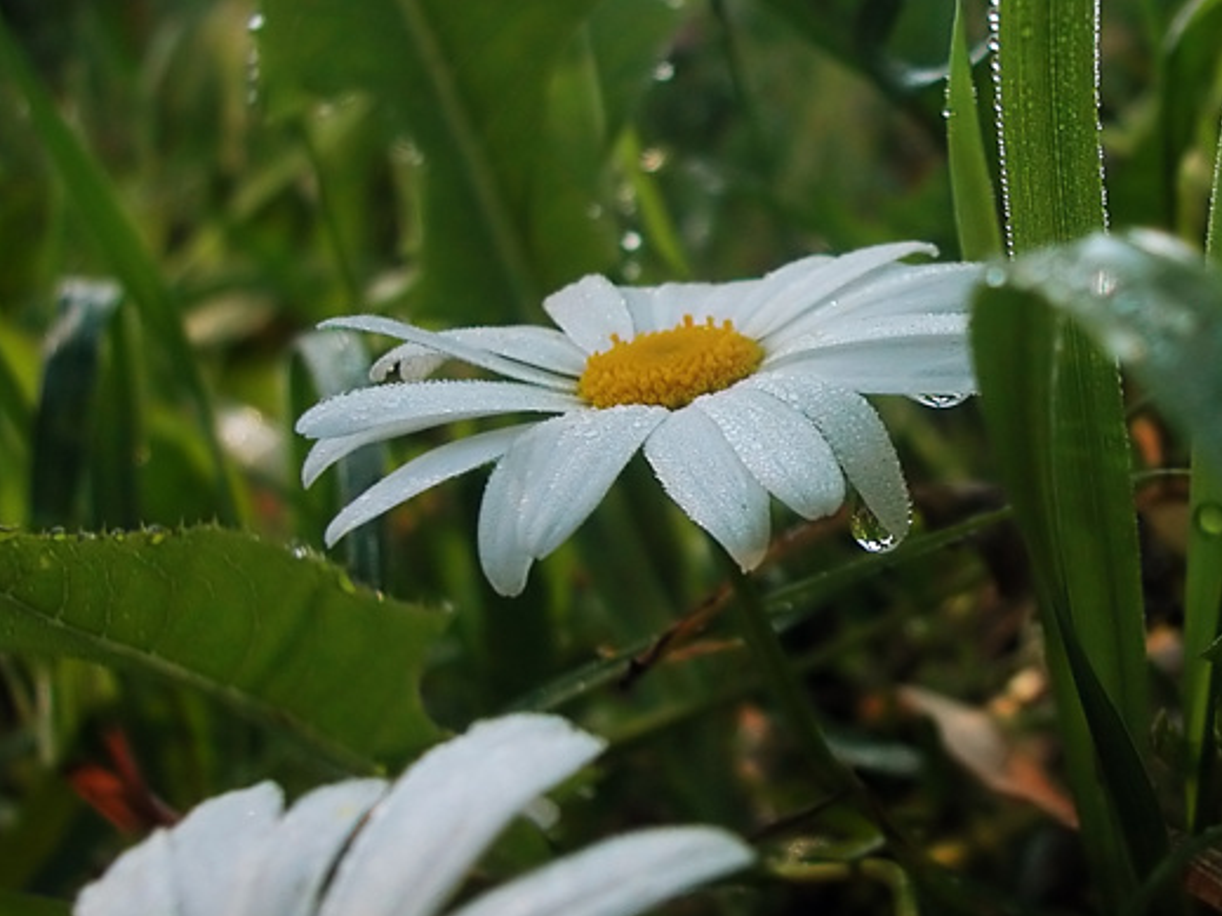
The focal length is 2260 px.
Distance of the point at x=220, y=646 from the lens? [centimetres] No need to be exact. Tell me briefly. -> I'd say 16 centimeters.
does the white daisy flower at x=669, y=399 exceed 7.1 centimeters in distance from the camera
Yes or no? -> yes
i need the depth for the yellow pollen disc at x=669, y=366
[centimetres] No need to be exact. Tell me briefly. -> The depth is 15 centimeters.
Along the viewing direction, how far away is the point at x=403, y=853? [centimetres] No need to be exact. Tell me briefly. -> Roughly 12 centimeters.
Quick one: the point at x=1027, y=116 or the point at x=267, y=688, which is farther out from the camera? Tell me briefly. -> That's the point at x=267, y=688.
